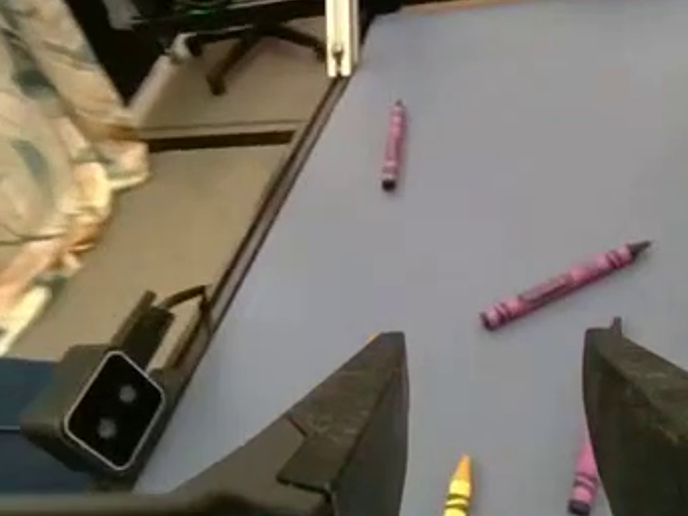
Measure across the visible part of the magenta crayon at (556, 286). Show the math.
Actual size ≈ 9.1 cm
Opposite edges: (483, 322), (648, 243)
Apparent size = √((648 − 483)² + (322 − 243)²) = 183 px
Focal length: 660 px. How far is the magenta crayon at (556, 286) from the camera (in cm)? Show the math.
Depth = focal length × actual size ÷ apparent size = 660 × 9.1 ÷ 183 = 32.8 cm
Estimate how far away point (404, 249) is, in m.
0.371
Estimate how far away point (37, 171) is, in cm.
162.2
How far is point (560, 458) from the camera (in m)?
0.266
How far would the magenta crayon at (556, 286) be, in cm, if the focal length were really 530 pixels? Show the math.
Depth = focal length × actual size ÷ apparent size = 530 × 9.1 ÷ 183 = 26.4 cm
